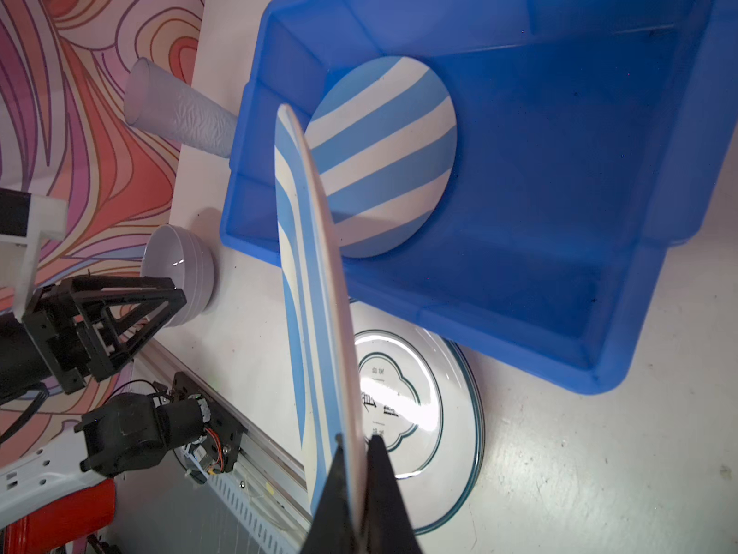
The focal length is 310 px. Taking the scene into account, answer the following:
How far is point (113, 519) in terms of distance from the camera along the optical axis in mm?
665

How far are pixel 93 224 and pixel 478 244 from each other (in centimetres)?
69.6

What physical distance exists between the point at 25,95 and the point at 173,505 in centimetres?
68.1

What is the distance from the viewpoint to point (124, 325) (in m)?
0.294

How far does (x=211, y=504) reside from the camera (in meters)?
0.476

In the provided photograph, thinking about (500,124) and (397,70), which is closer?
(500,124)

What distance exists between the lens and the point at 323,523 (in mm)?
63

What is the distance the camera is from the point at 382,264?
325 mm

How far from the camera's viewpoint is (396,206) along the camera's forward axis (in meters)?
0.314

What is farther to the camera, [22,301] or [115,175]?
[115,175]

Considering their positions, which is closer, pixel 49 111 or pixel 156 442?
pixel 156 442

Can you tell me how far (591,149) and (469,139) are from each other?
0.310ft

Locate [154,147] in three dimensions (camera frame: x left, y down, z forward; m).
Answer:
(0.446, -0.251, 0.631)

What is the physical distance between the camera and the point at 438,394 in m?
0.279

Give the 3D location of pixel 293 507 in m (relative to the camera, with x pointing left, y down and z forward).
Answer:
(0.094, 0.268, 0.385)

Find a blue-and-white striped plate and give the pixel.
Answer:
[305,240]

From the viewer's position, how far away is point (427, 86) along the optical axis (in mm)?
299

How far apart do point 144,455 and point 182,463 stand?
15.4 centimetres
